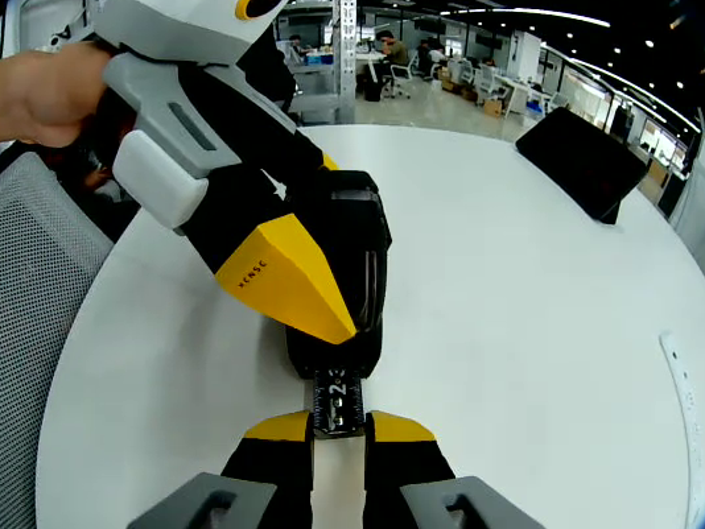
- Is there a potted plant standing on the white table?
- No, there is no potted plant on the table.
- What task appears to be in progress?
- Pulling out a tape measure with two grippers.
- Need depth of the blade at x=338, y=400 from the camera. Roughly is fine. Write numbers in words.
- Four inches.
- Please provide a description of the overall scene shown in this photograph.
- A white table stands in an open-plan office with a dark ceiling and bright strip lights. Over the table, a hand-held gripper with yellow parts holds a black tape measure, while the yellow-and-black fingers of another gripper are at the end of its tape. A dark, flat, tablet-like object stands on the table, and people and office chairs are visible in the background.
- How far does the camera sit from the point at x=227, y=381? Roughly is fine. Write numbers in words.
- Five inches.
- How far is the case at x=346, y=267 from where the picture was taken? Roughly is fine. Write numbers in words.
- Five inches.
